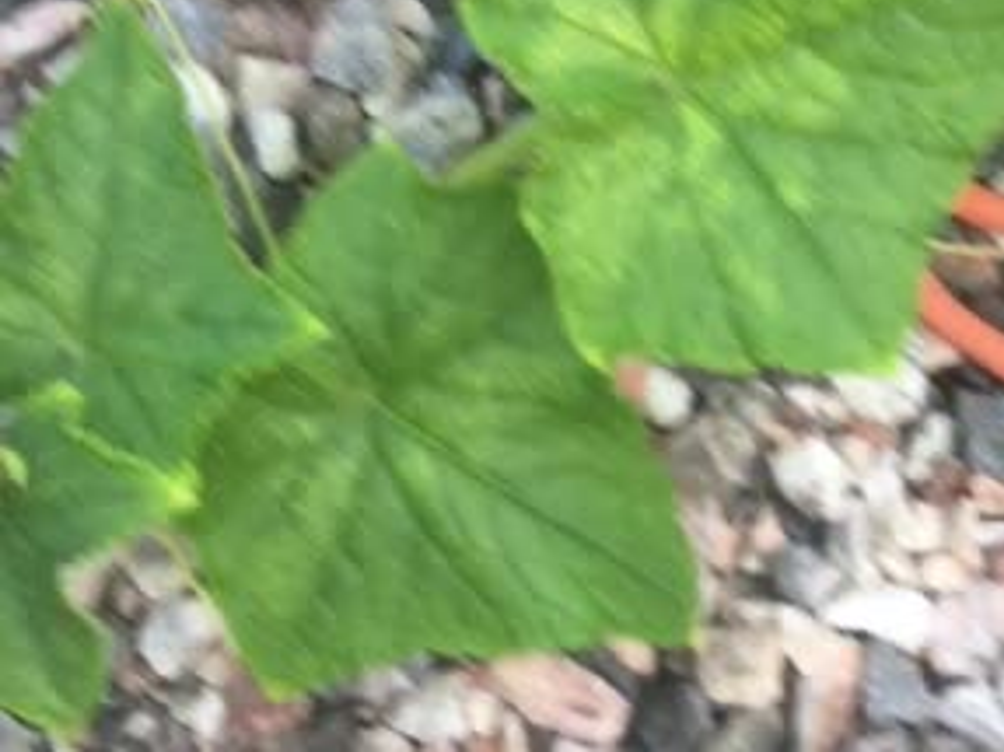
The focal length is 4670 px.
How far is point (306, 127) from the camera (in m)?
1.02
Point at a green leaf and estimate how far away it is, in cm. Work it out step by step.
Position in the image: (428, 456)
Edge pixels: (351, 169), (484, 652)
Size in pixels = sqrt((484 - 351)**2 + (652 - 169)**2) = 501 px
Actual size ~ 10.6 cm
Distance from the camera = focal length * actual size / size in pixels = 4670 * 10.6 / 501 = 98.8 cm
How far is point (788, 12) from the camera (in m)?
0.96
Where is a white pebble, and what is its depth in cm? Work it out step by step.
Position in the image: (883, 617)
Edge pixels: (823, 610), (932, 624)
Size in pixels = sqrt((932 - 823)**2 + (624 - 610)**2) = 110 px
Actual size ~ 2.4 cm
Distance from the camera = focal length * actual size / size in pixels = 4670 * 2.4 / 110 = 101.9 cm
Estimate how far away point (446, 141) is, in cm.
102.4
